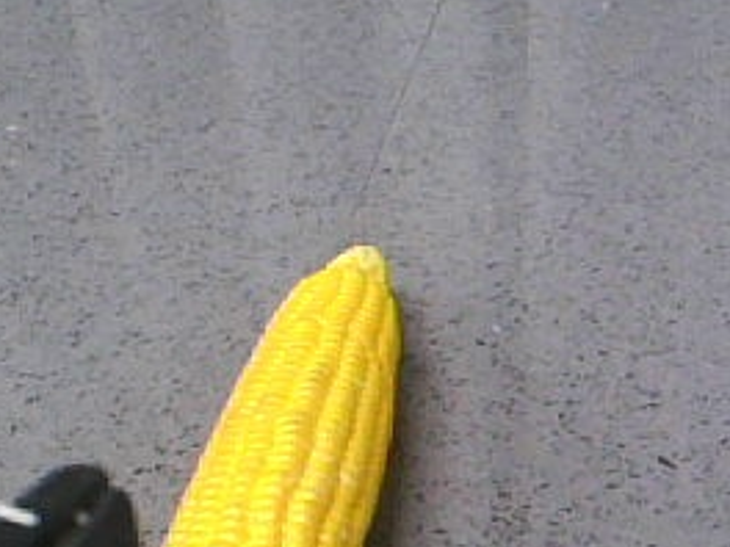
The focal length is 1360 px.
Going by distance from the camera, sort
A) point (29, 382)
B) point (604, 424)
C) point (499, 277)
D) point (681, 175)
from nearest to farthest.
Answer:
point (604, 424)
point (29, 382)
point (499, 277)
point (681, 175)

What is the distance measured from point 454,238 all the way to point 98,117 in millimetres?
178

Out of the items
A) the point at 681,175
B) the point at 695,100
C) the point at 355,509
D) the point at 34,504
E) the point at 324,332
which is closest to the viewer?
the point at 34,504

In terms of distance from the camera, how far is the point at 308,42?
636mm

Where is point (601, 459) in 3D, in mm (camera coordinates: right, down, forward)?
(71, 56, 407)

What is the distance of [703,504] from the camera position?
1.279 feet

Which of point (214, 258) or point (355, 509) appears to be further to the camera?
point (214, 258)

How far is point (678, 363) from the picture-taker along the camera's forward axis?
440 millimetres

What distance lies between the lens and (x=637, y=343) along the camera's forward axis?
1.474ft

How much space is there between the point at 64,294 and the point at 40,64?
17.8 cm

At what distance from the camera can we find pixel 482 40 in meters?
0.631

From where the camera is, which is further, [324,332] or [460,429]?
[460,429]

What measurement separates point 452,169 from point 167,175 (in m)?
0.113

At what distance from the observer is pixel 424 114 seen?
1.901 feet

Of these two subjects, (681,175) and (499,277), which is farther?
(681,175)

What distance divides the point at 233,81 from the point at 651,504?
30.1 centimetres

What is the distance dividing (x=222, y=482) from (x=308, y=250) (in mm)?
171

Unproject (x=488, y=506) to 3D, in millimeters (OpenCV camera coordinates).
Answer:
(36, 67, 395)

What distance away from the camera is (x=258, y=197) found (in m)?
0.533

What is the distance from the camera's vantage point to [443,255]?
1.628ft

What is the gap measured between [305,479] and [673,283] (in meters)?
0.186

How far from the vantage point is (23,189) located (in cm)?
54.6

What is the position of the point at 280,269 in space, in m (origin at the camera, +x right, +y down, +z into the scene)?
(-0.030, -0.002, 0.494)
